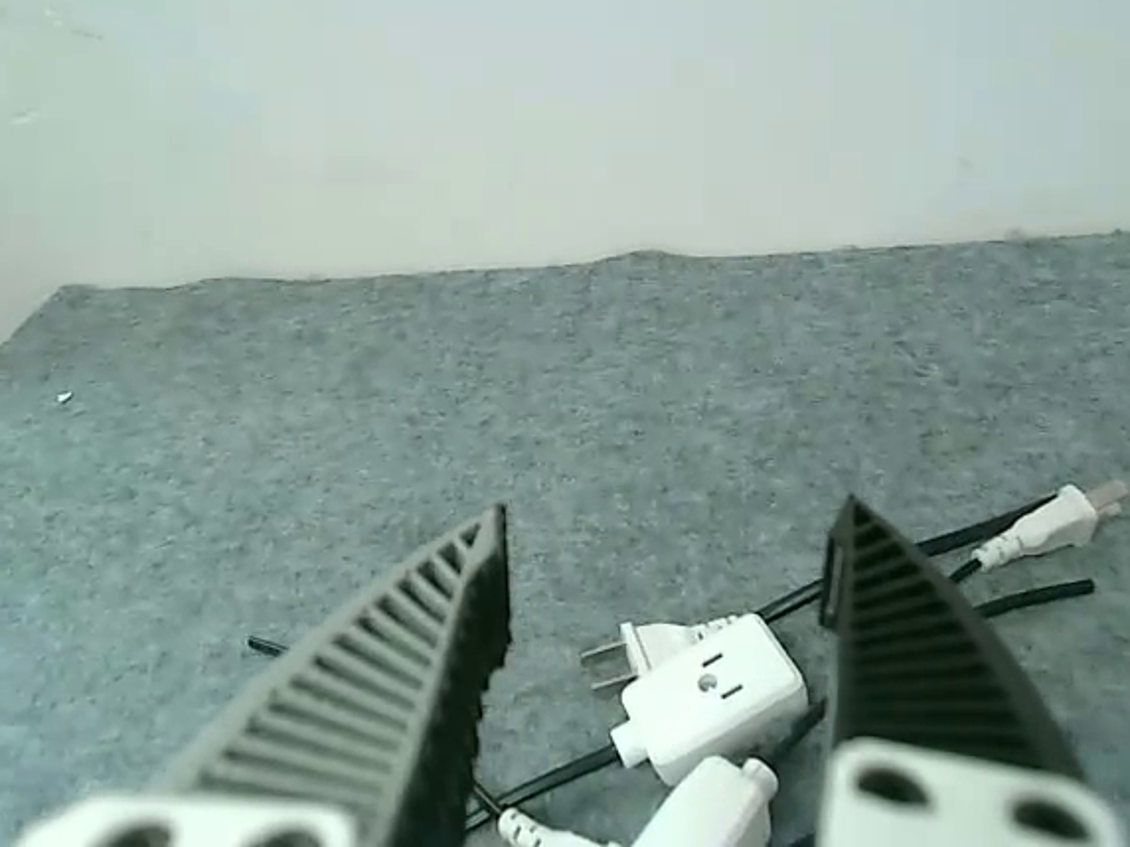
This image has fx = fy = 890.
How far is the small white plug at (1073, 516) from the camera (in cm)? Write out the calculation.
Real size ≈ 4.6 cm
Opposite edges: (1006, 564), (1122, 482)
Size in pixels = √((1122 - 1006)² + (564 - 482)²) = 142 px
Depth = focal length × real size / size in pixels = 890 × 4.6 / 142 = 28.8 cm
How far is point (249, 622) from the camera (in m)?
0.333
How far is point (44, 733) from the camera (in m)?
0.309
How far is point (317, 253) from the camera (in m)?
0.517
